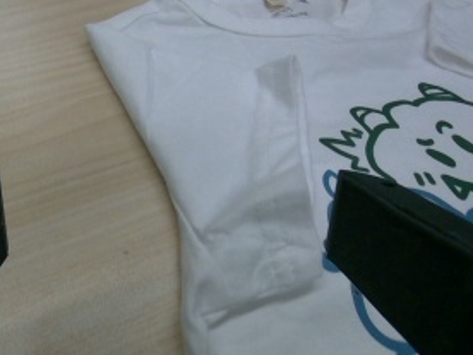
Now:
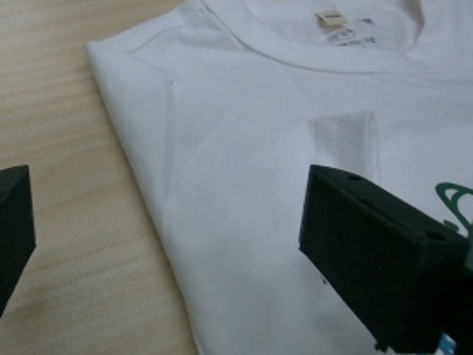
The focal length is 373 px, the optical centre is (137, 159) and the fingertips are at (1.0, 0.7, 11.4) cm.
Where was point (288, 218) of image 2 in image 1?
[239, 128]
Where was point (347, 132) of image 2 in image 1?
[278, 72]
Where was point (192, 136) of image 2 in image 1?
[167, 81]
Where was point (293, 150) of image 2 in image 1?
[243, 88]
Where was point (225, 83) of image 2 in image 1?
[191, 48]
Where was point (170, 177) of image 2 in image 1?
[151, 106]
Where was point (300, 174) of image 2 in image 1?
[248, 102]
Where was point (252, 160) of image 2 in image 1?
[212, 95]
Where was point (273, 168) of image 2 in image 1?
[227, 100]
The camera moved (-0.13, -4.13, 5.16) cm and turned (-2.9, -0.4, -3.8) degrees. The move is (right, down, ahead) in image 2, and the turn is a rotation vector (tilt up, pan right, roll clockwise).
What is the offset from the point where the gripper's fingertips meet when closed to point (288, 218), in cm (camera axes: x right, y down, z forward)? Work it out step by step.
Match in image 1: (239, 128)
Lens distortion: small
Corrected for the turn = (239, 128) rotated by (2.9, 0.4, 3.8) degrees = (245, 116)
Disparity in y = 116 - 218 = -102 px
Pixels from centre = 116 - 159 = -43 px
Depth = (focal length * move down - pixels from centre * move ahead) / disparity = (373 * (-4.13) - (-43) * 5.16) / (-102) = (-1540.49 - (-221.88)) / (-102) = -1318.61 / (-102) = 12.9 cm
Right of the camera = (x - centre x) * depth / focal length = (288 - 137) * 12.9 / 373 = 5.2 cm
Down from the camera = (y - centre y) * depth / focal length = (218 - 159) * 12.9 / 373 = 2.0 cm
From the fingertips = (right, down, depth) - fingertips = (5.2, 2.0, 12.9) - (1.0, 0.7, 11.4) = (4.2, 1.3, 1.5) cm
Between the fingers? maybe
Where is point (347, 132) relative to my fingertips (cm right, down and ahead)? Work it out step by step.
Match in image 1: (278, 72)
Lens distortion: small
Corrected for the turn = (278, 72) rotated by (2.9, 0.4, 3.8) degrees = (289, 61)
Disparity in y = 61 - 132 = -71 px
Pixels from centre = 61 - 159 = -98 px
Depth = (focal length * move down - pixels from centre * move ahead) / disparity = (373 * (-4.13) - (-98) * 5.16) / (-71) = (-1540.49 - (-505.68)) / (-71) = -1034.81 / (-71) = 14.6 cm
Right of the camera = (x - centre x) * depth / focal length = (347 - 137) * 14.6 / 373 = 8.2 cm
Down from the camera = (y - centre y) * depth / focal length = (132 - 159) * 14.6 / 373 = -1.1 cm
From the fingertips = (right, down, depth) - fingertips = (8.2, -1.1, 14.6) - (1.0, 0.7, 11.4) = (7.2, -1.8, 3.2) cm
Between the fingers? no
